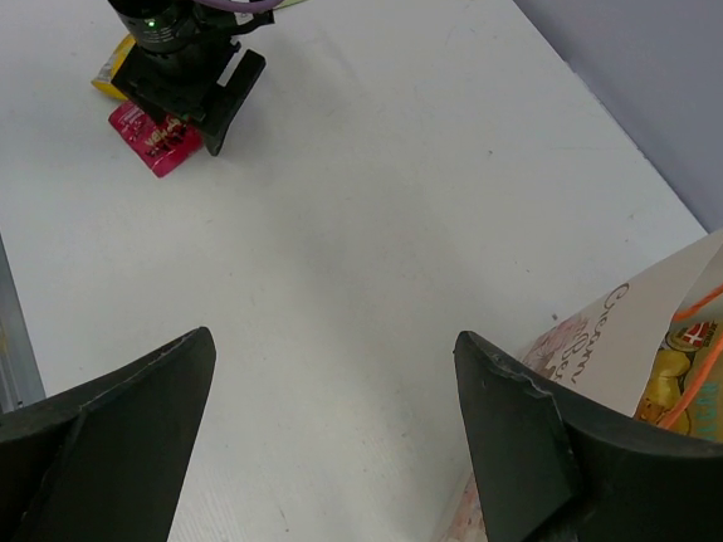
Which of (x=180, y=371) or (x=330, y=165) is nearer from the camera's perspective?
(x=180, y=371)

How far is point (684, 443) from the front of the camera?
6.8cm

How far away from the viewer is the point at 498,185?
1.867 ft

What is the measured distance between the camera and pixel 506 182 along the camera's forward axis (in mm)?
571

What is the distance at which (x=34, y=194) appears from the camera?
532 mm

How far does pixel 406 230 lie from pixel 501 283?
0.115 m

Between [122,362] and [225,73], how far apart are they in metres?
0.350

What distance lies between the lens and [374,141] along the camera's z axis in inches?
22.98

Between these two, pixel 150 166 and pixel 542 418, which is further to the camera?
pixel 150 166

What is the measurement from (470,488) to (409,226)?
270mm

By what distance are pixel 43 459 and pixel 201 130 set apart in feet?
1.513

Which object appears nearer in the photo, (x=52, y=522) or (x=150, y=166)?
(x=52, y=522)

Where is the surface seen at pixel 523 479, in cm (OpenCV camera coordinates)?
(3.0, 3.9, 9.0)

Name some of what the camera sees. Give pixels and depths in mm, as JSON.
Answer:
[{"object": "tan-gold chip bag", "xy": [682, 362], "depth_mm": 281}]

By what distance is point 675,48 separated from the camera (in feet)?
1.724

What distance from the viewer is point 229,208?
1.764 feet

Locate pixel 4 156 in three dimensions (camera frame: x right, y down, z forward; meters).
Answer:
(-0.404, -0.129, 0.549)

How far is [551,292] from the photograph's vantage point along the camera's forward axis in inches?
20.43
